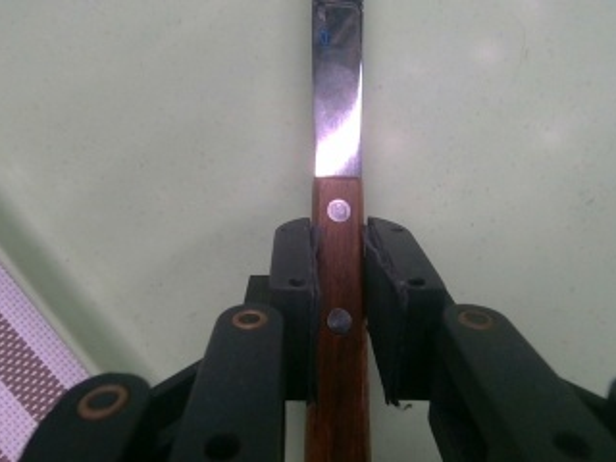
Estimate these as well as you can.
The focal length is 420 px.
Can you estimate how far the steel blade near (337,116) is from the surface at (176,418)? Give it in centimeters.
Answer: 7.3 cm.
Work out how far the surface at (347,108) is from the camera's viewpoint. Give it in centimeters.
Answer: 10.0 cm.
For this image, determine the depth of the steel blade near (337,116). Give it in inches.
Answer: 4.0 in.
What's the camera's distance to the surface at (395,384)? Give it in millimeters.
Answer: 77 mm.
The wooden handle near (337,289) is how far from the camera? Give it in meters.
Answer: 0.092 m.
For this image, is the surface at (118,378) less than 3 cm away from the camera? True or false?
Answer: False.
